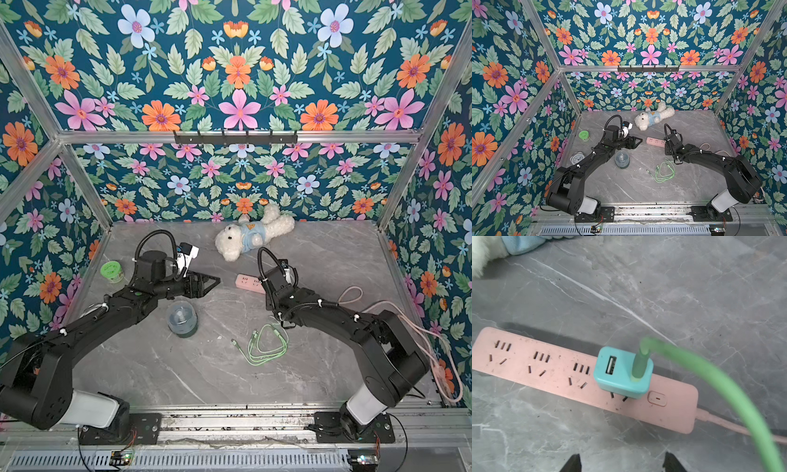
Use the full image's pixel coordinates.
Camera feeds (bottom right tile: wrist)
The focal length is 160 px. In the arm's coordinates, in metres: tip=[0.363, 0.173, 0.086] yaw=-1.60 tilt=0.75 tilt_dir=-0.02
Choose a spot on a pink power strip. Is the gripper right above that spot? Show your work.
Pink power strip: pixel (580, 380)
Spot straight below the gripper: (619, 446)
Offset right in the picture ≈ -0.037 m
Offset up in the picture ≈ 0.058 m
Picture right, in the arm's axes = (cos(yaw), sin(yaw)) = (cos(-1.60), sin(-1.60)) = (-0.029, -1.000)
Picture up, in the arm's axes = (-sin(yaw), cos(yaw)) = (1.000, -0.029)
Move = offset right · picture right + offset up · picture up = -0.037 · (-0.029, -1.000) + 0.058 · (1.000, -0.029) = (0.059, 0.035) m
Goal = tip + move = (0.363, 0.173) + (0.059, 0.035) = (0.422, 0.208) m
Distance to move = √(0.059² + 0.035²) = 0.069 m
Lined up (within 0.02 m)? 0.069 ≥ 0.02, so no
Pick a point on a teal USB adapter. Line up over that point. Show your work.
Teal USB adapter: pixel (623, 372)
Spot straight below the gripper: (619, 446)
Offset right in the picture ≈ 0.002 m
Offset up in the picture ≈ 0.053 m
Picture right, in the arm's axes = (cos(yaw), sin(yaw)) = (cos(-1.60), sin(-1.60)) = (-0.029, -1.000)
Picture up, in the arm's axes = (-sin(yaw), cos(yaw)) = (1.000, -0.029)
Move = offset right · picture right + offset up · picture up = 0.002 · (-0.029, -1.000) + 0.053 · (1.000, -0.029) = (0.053, -0.004) m
Goal = tip + move = (0.363, 0.173) + (0.053, -0.004) = (0.416, 0.169) m
Distance to move = √(0.053² + (-0.004)²) = 0.053 m
Lined up already (within 0.02 m)? 0.053 ≥ 0.02, so no
